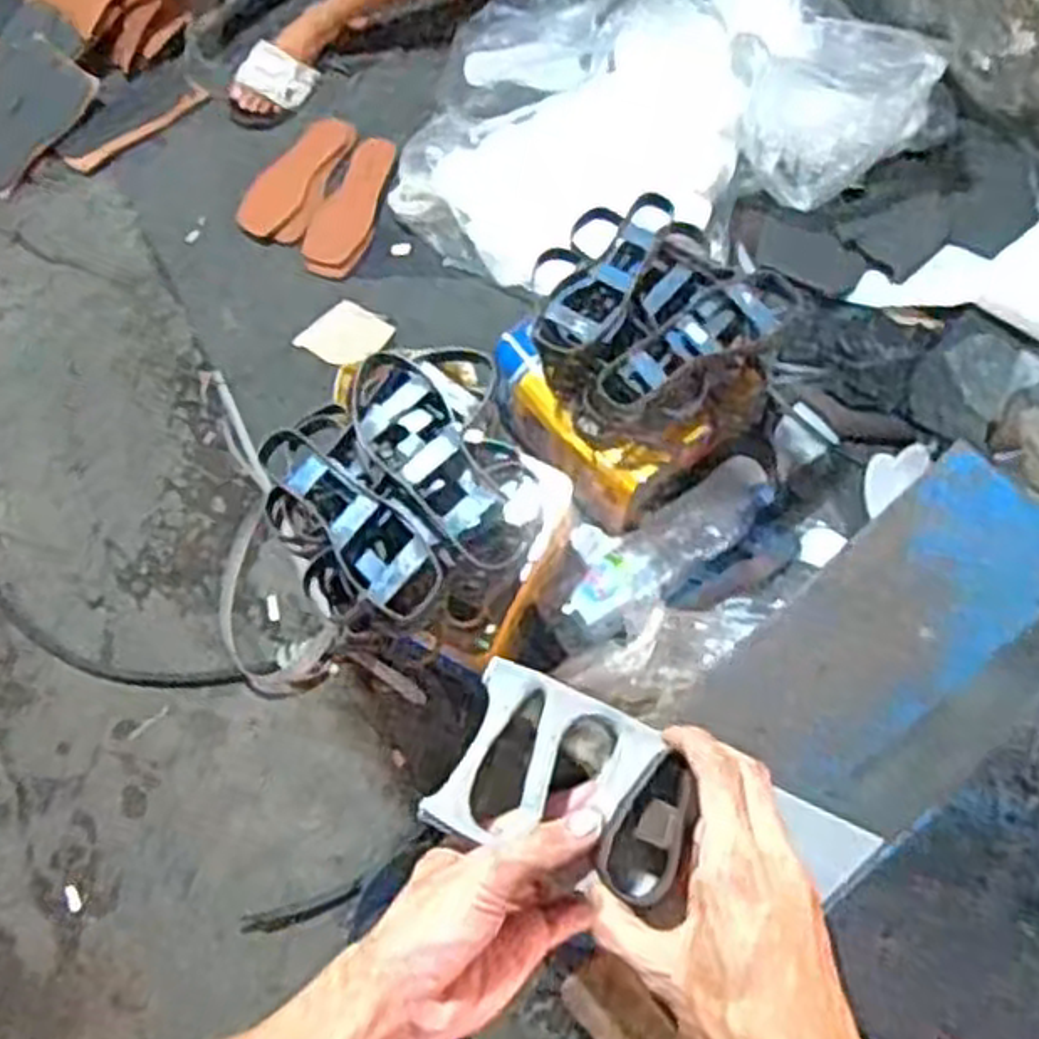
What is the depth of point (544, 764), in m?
0.551
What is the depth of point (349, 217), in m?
1.713
